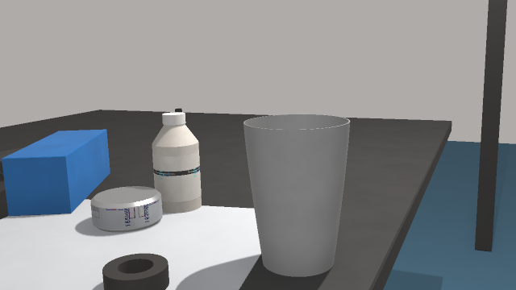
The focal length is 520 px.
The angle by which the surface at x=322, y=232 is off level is 83 degrees.
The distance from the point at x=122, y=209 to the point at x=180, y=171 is 9.5 cm.
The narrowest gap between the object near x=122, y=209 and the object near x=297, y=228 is 16.0 cm.
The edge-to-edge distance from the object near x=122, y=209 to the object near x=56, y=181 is 4.9 cm.
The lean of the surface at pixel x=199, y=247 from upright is 90 degrees.
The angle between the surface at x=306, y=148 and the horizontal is 86 degrees.
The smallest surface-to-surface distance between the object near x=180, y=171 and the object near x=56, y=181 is 10.9 cm.
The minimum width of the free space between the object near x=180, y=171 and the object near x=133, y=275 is 17.7 cm.
